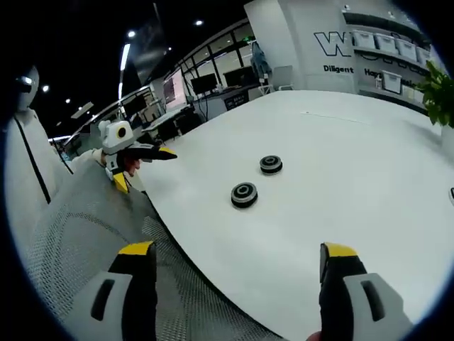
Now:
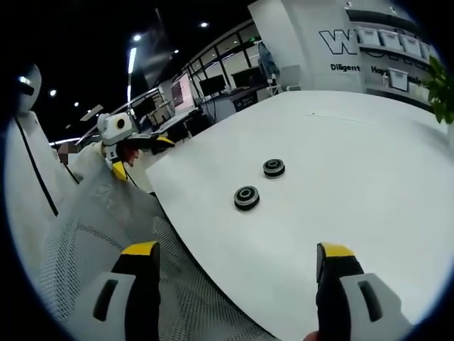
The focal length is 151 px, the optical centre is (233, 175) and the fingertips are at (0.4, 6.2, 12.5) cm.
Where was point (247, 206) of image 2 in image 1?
[245, 204]
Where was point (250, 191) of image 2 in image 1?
[248, 188]
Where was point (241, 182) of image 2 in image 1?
[238, 178]
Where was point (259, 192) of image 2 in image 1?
[258, 189]
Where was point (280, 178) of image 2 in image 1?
[277, 175]
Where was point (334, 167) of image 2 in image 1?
[331, 163]
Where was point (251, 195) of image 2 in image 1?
[249, 191]
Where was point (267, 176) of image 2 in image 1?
[264, 173]
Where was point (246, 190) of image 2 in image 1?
[244, 187]
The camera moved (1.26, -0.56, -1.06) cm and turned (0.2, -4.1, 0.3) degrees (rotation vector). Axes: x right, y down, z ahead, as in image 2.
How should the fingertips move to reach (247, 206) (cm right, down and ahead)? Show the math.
Same point in image 1: (245, 204)
Lens distortion: small
With the camera's turn undone = (245, 204) rotated by (-0.2, 4.1, -0.3) degrees = (256, 205)
Shift in x = 256 − 247 = 9 px, too small to triangulate
Depth ≈ 23.6 cm
Right of the camera ≈ 2.3 cm
Down from the camera ≈ 5.0 cm
Offset = (right, down, depth) − fingertips = (2.3, 5.0, 23.6) − (0.4, 6.2, 12.5) = (1.9, -1.2, 11.1) cm
Between the fingers? no
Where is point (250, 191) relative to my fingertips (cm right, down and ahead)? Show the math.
Same point in image 1: (248, 188)
Lens distortion: small
With the camera's turn undone = (248, 188) rotated by (-0.2, 4.1, -0.3) degrees = (259, 189)
Shift in x = 259 − 250 = 9 px, too small to triangulate
Depth ≈ 24.8 cm
Right of the camera = (x − centre x) × depth / focal length = (250 − 233) × 24.8 / 151 = 2.8 cm
Down from the camera = (y − centre y) × depth / focal length = (191 − 175) × 24.8 / 151 = 2.6 cm
Offset = (right, down, depth) − fingertips = (2.8, 2.6, 24.8) − (0.4, 6.2, 12.5) = (2.4, -3.6, 12.3) cm
Between the fingers? no
